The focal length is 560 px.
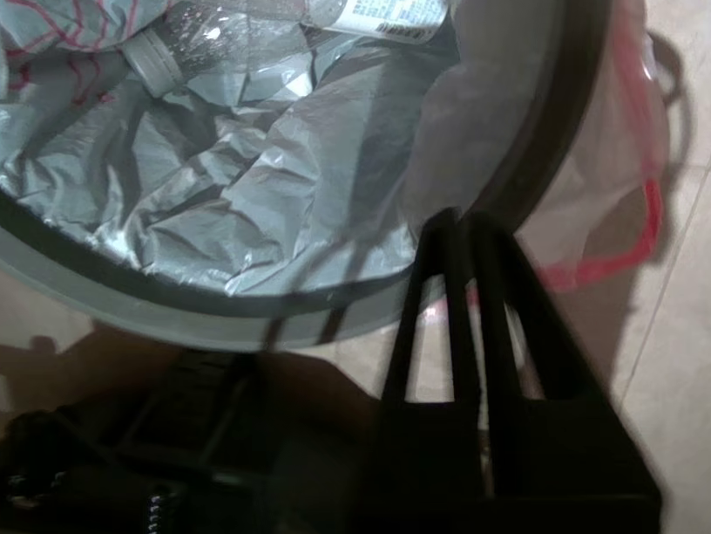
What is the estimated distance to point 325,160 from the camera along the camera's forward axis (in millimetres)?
239

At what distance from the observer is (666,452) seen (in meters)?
0.585

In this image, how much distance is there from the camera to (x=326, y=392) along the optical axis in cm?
64.3

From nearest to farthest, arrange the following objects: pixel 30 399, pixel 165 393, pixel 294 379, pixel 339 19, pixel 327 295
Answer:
pixel 327 295
pixel 339 19
pixel 165 393
pixel 294 379
pixel 30 399

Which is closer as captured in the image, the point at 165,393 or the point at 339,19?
the point at 339,19

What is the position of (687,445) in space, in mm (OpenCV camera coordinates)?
(362, 195, 573)

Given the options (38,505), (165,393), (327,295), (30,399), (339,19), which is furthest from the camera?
(30,399)

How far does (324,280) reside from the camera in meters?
0.223

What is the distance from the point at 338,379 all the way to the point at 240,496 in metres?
0.198

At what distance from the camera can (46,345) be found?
27.46 inches

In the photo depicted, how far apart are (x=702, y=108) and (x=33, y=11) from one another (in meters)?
0.424

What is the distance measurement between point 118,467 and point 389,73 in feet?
1.264

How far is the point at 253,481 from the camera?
468 mm

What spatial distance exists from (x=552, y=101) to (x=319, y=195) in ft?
0.348

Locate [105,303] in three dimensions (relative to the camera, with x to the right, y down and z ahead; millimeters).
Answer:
(-96, 14, 228)

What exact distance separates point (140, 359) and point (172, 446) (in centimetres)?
19.4

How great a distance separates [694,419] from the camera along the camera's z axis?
21.74 inches

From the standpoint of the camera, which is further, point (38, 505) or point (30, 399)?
point (30, 399)

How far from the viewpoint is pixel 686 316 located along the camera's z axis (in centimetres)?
49.1

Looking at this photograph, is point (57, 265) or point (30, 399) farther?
point (30, 399)

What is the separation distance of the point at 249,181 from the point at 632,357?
17.65 inches

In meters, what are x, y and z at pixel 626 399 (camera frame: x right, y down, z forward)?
(0.285, 0.140, 0.561)

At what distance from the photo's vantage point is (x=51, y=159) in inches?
9.31
